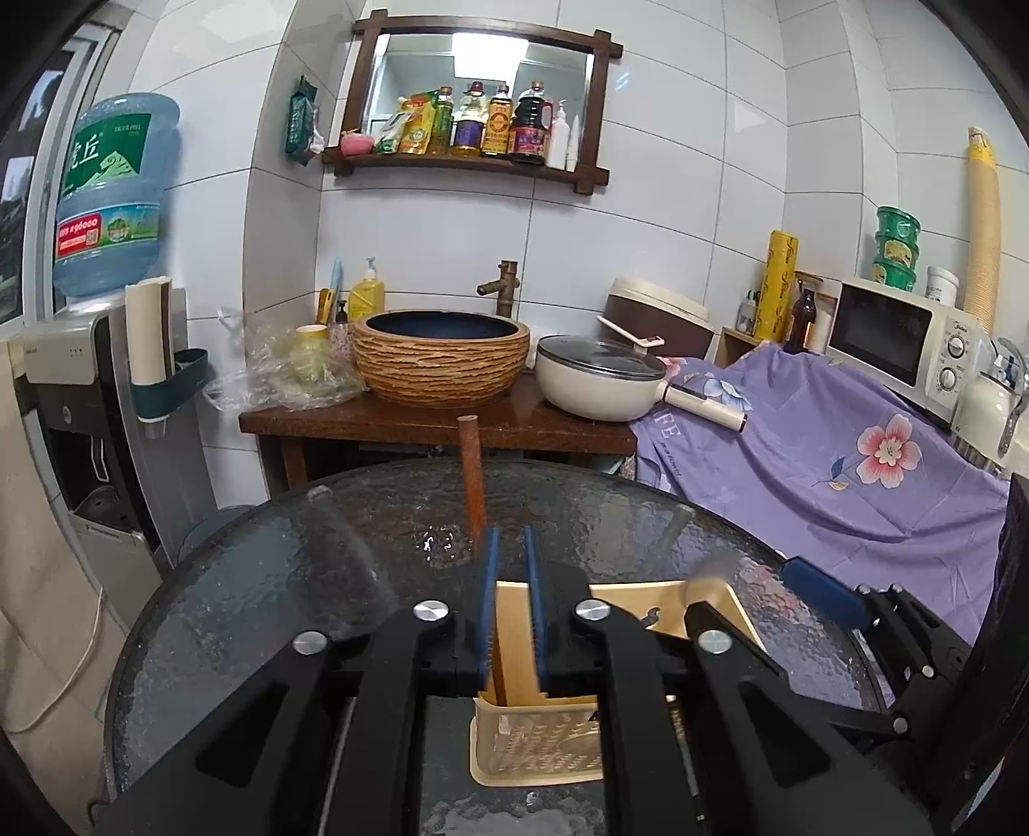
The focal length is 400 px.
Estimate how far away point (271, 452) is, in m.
0.773
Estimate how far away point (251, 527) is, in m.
0.388
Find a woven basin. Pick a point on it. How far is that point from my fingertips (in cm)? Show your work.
Where the fingertips would meet: pixel (513, 535), depth ≈ 13.1 cm
Woven basin: pixel (426, 358), depth ≈ 67.7 cm
Forward = object depth - fingertip depth = 67.7 - 13.1 = 54.6 cm
Right of the fingertips ≈ -15.4 cm
Down from the fingertips ≈ -16.6 cm
Straight-line distance = √(forward² + right² + down²) = √(54.6² + (-15.4)² + (-16.6)²) = 59.1 cm
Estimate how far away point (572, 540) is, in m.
0.461
